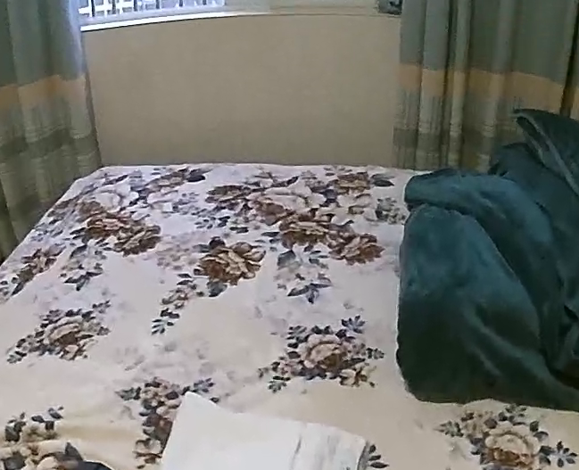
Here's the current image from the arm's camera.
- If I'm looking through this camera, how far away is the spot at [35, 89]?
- about 162.9cm
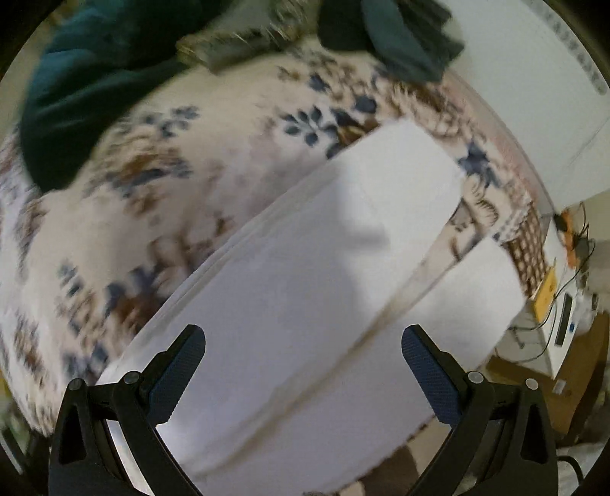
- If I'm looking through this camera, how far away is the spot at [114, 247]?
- about 24.7cm
